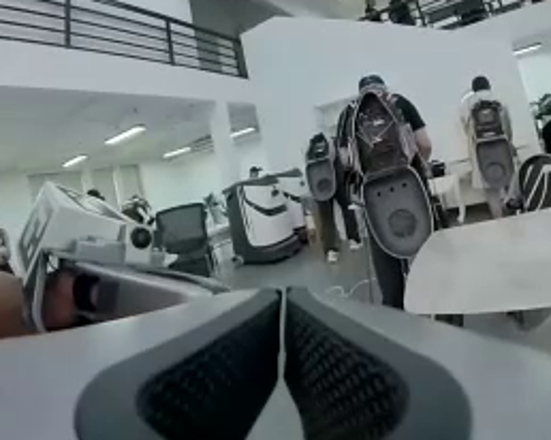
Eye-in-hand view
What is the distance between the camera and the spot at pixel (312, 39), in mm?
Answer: 4391 millimetres
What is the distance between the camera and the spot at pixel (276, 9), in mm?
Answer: 6498 millimetres
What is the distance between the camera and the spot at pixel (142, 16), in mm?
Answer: 3802 millimetres
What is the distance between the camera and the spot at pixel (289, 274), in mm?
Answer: 3629 millimetres
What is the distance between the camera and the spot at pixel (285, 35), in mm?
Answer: 4636 millimetres
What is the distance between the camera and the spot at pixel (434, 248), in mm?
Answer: 1060 millimetres
